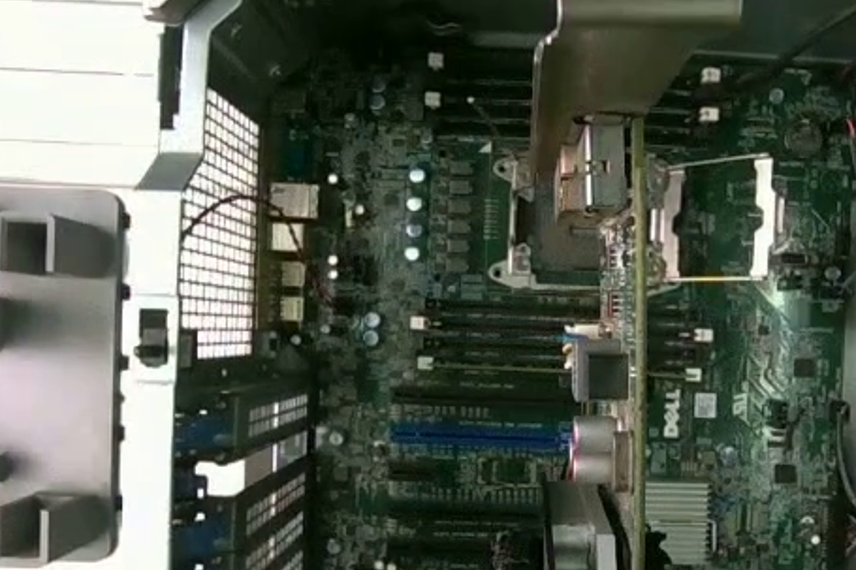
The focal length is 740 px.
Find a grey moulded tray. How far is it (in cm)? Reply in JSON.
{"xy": [31, 256], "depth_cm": 38.3}
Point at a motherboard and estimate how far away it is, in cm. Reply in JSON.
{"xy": [441, 341], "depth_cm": 39.2}
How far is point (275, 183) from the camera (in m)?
0.375
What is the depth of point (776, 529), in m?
0.404
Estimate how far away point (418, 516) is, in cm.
40.0
